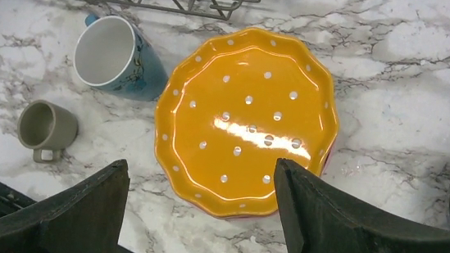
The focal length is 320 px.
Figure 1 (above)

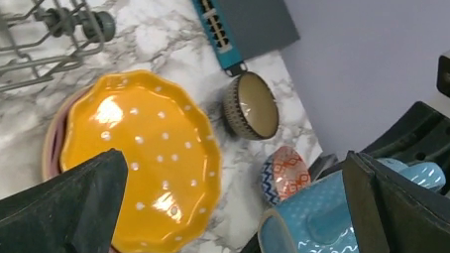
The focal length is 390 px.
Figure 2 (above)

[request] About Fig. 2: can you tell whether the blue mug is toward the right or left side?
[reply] right
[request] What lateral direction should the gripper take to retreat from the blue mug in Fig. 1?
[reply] right
